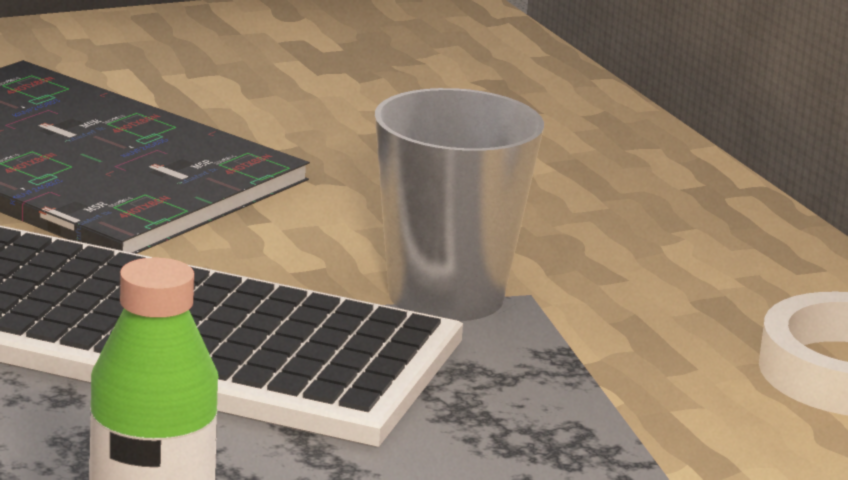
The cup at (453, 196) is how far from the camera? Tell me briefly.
The range from the camera to the cup at (453, 196) is 4.4 feet.
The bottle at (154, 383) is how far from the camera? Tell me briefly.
The range from the camera to the bottle at (154, 383) is 3.4 feet.
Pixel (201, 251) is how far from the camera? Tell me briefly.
The range from the camera to pixel (201, 251) is 4.7 feet.
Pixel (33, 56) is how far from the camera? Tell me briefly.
The range from the camera to pixel (33, 56) is 5.6 feet.
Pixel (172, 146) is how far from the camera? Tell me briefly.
The range from the camera to pixel (172, 146) is 5.1 feet.
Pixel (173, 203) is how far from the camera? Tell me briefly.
The range from the camera to pixel (173, 203) is 4.8 feet.
